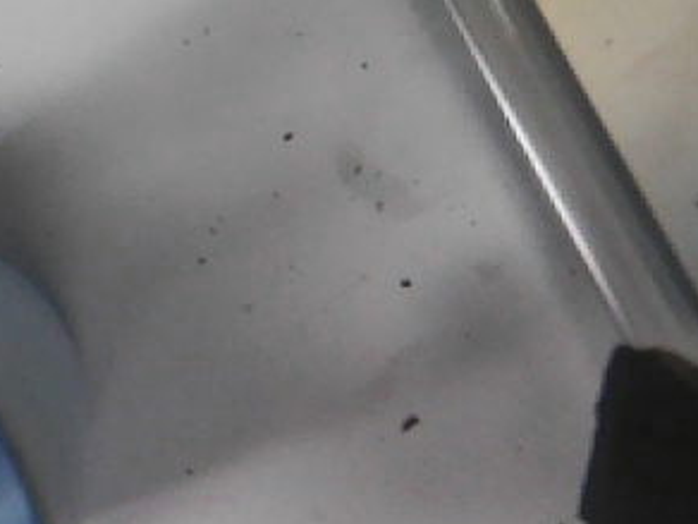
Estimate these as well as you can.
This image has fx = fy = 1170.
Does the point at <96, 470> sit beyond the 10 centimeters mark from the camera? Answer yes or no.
Yes.
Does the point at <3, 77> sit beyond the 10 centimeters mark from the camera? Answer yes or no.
Yes.
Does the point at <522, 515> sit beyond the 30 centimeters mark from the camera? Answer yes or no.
No.
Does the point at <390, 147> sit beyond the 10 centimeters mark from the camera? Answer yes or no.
Yes.
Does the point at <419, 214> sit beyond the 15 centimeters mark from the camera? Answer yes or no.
Yes.
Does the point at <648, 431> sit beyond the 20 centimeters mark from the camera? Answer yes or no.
No.
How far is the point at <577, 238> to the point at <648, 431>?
7.1 centimeters.
